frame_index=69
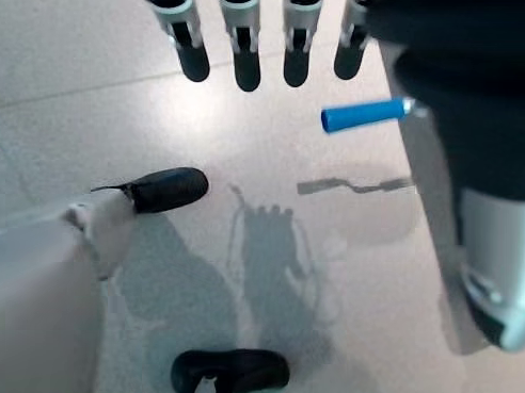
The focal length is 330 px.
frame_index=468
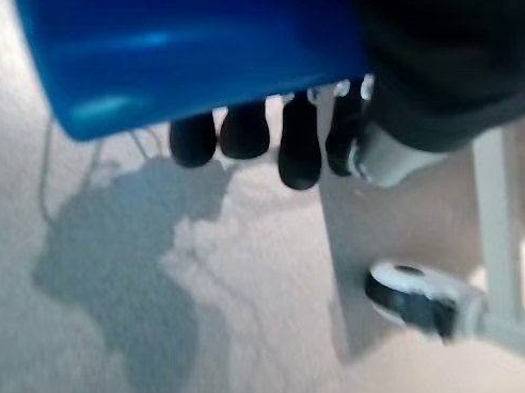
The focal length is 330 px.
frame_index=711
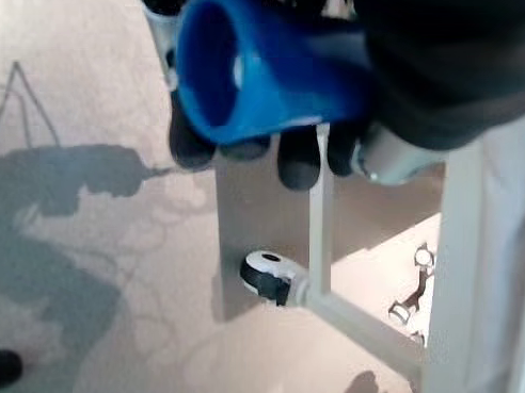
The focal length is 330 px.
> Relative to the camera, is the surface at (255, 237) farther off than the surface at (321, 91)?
yes
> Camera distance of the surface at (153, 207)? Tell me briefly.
Looks like 61.2 cm.
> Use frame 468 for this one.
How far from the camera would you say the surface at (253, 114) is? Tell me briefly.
Depth: 12.8 cm.
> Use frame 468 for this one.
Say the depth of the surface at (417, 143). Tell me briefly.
It's 7.8 cm away.
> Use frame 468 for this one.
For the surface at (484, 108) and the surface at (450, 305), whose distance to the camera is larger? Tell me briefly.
The surface at (450, 305), by depth.
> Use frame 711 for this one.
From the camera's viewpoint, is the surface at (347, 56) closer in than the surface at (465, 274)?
yes
